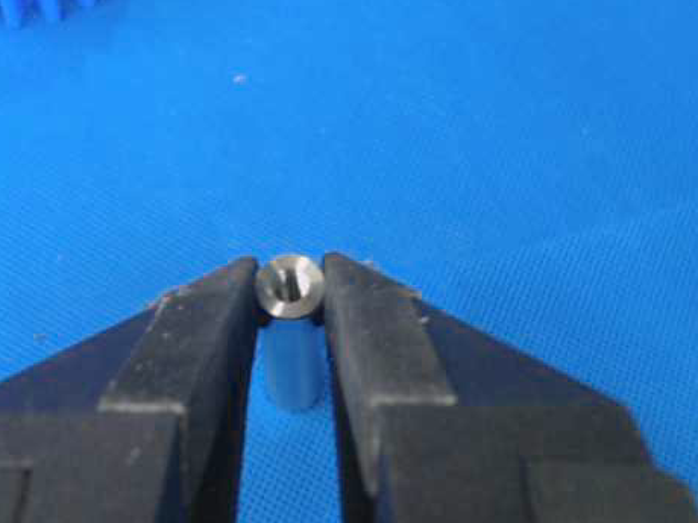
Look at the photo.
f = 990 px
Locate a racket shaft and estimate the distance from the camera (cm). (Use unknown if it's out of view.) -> unknown
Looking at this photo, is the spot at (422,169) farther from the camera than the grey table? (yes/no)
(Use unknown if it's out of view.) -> unknown
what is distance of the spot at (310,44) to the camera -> 24.2 centimeters
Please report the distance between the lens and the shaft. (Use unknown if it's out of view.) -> 15.7 centimeters
